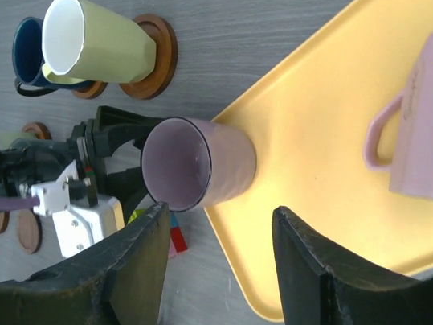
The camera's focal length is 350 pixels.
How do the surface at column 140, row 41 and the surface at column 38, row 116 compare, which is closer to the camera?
surface at column 140, row 41
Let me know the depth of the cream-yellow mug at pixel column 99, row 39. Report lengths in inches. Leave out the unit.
14.3
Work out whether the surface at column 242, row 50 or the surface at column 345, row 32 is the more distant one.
surface at column 242, row 50
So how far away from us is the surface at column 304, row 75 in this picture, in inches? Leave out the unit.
13.2
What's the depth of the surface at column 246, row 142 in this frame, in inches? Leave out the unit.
14.2
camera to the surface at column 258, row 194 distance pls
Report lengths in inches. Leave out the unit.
14.5
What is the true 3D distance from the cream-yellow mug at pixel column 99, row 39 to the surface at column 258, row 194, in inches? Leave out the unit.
9.1
